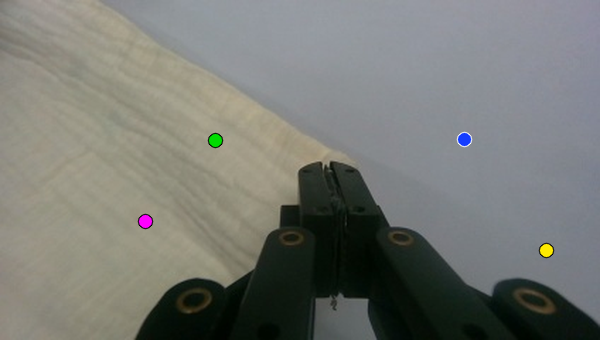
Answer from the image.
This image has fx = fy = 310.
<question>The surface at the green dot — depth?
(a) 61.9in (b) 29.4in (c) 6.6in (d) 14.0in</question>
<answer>(c) 6.6in</answer>
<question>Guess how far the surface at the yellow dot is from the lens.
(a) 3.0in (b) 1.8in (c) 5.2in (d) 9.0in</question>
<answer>(c) 5.2in</answer>
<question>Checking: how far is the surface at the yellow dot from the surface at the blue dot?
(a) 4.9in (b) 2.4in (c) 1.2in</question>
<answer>(b) 2.4in</answer>
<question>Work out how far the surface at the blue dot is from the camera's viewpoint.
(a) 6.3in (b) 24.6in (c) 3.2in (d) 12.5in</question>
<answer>(a) 6.3in</answer>
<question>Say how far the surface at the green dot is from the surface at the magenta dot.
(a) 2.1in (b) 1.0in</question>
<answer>(a) 2.1in</answer>
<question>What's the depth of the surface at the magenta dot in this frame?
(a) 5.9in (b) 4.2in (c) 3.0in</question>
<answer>(a) 5.9in</answer>
